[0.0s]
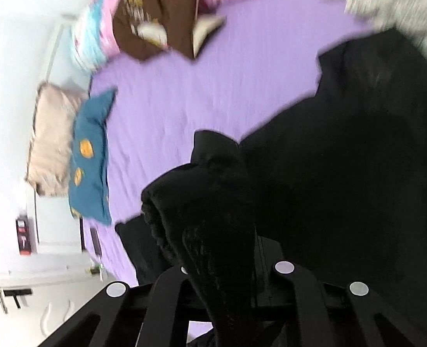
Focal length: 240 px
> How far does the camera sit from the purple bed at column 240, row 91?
515 mm
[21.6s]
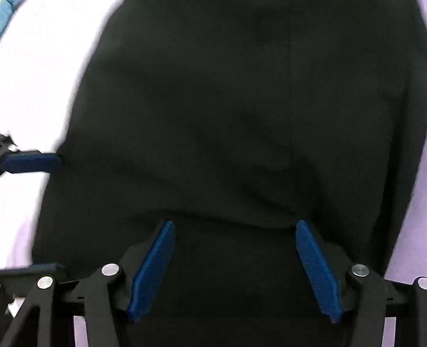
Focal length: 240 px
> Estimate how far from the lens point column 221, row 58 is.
143 mm
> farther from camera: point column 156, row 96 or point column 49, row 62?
point column 49, row 62
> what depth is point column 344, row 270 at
75 mm
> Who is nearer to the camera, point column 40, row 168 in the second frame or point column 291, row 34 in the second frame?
point column 291, row 34 in the second frame
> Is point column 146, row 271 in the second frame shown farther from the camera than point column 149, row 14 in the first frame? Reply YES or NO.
NO
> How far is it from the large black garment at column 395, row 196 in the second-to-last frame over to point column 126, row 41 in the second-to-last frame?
909 mm
